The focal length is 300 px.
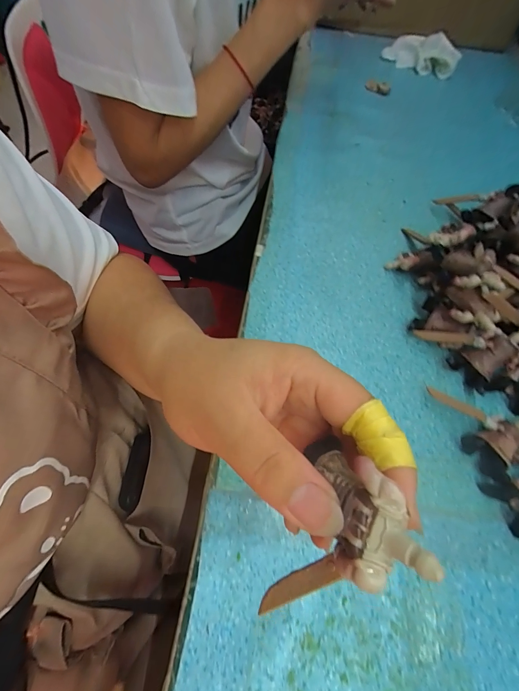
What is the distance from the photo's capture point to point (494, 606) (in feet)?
0.641

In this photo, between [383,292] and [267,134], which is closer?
[383,292]

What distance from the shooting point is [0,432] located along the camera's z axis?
0.513 feet

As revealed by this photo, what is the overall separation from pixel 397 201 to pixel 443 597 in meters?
0.382

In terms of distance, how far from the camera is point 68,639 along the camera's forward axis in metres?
0.243

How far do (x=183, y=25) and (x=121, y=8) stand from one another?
6.9 centimetres

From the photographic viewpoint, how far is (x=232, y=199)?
50.1 centimetres

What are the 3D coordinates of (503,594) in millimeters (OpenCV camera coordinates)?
(160, 164, 199)

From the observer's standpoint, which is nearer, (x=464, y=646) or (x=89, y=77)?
(x=464, y=646)

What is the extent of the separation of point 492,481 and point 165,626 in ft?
1.100

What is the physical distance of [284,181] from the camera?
1.230 ft

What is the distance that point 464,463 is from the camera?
9.22 inches

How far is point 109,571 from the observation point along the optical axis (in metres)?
0.266

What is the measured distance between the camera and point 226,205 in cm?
49.3

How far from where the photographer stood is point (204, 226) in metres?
0.480

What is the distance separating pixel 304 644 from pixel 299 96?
631 millimetres

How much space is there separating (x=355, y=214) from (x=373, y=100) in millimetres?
255

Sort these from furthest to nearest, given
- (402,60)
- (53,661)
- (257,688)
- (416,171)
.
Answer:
(402,60) > (416,171) > (53,661) > (257,688)

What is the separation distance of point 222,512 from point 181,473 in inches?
5.49

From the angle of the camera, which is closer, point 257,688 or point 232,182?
point 257,688

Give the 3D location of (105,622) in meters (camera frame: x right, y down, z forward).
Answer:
(-0.127, 0.229, 0.250)

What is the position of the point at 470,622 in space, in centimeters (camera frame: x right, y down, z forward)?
(13.3, 17.5, 19.1)

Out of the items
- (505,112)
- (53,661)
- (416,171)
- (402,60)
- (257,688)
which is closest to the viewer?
(257,688)
